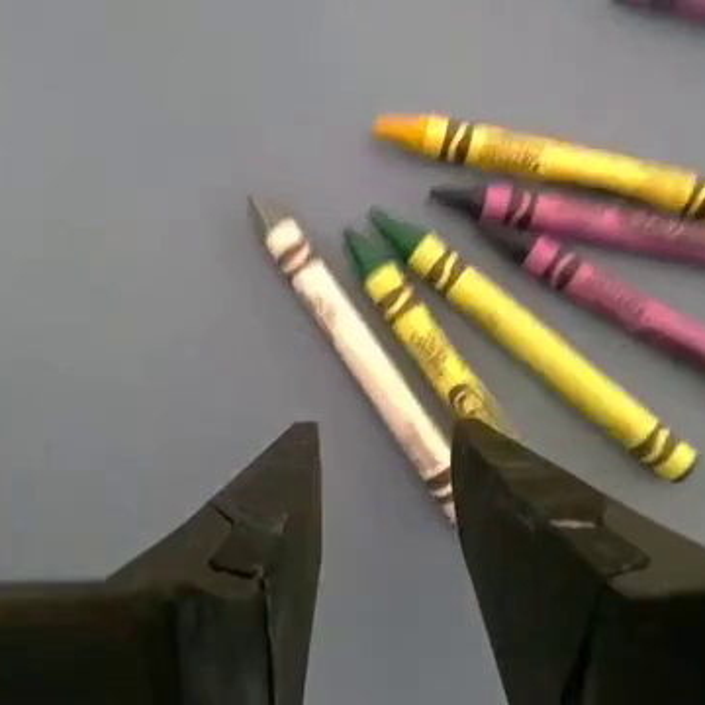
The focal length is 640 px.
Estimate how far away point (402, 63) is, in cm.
16.4
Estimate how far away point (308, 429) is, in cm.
9.8
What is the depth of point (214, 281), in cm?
15.1
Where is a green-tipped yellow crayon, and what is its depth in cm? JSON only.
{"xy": [531, 341], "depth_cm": 14.4}
